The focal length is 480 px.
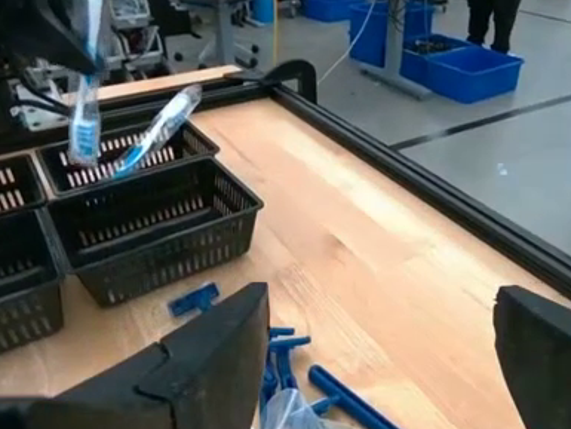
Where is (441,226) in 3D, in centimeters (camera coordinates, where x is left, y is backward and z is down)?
(-15.3, -45.4, 1.2)

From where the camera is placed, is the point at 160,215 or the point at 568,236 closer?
the point at 160,215

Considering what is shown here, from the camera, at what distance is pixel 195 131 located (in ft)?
1.726

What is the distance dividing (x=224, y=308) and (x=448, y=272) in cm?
34.4

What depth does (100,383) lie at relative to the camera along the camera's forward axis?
0.064 metres

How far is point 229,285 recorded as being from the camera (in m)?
0.402

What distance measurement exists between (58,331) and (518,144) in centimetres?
255.9

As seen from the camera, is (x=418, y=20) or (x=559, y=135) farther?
(x=418, y=20)

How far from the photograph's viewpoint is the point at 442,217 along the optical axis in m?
0.465

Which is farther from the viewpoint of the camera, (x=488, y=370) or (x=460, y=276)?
(x=460, y=276)

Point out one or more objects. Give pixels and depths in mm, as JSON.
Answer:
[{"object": "black frame rail", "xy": [445, 190], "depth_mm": 477}]

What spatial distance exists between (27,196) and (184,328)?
48.9 cm

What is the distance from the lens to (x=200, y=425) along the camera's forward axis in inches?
2.65

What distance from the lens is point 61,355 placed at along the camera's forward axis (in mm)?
350

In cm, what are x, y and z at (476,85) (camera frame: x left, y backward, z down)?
(-118.9, -285.8, -80.1)

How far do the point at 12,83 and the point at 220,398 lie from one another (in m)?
0.654

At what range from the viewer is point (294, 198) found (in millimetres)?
509

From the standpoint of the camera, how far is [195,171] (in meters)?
0.474
